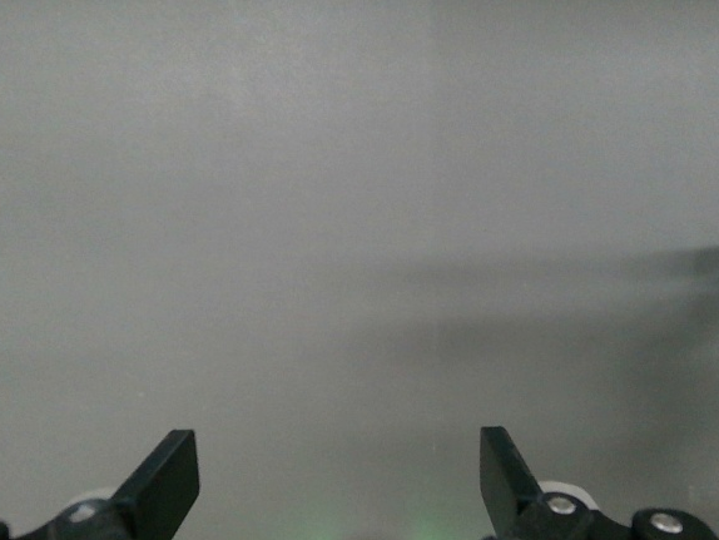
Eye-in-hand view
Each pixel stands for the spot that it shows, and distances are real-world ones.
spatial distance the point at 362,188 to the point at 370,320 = 16.0 cm
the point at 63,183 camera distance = 56.3 cm
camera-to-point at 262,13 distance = 51.9 cm
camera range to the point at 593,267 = 57.8 cm
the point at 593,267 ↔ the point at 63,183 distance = 63.0 cm
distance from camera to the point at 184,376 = 61.7 cm
